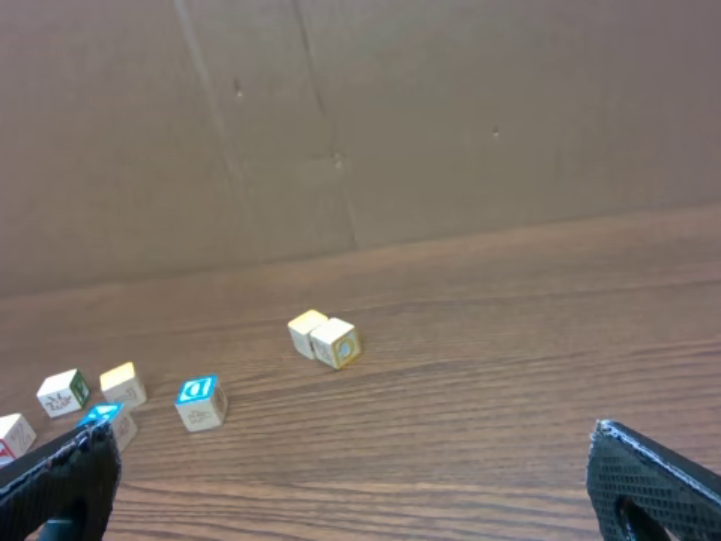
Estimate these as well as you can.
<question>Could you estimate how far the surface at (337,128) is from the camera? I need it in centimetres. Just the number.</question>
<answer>59.1</answer>
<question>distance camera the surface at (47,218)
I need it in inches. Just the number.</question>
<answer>29.6</answer>
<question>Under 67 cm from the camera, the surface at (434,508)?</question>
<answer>Yep.</answer>
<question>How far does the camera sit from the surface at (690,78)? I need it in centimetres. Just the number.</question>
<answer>50.1</answer>
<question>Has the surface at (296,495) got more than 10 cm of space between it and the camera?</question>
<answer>Yep.</answer>
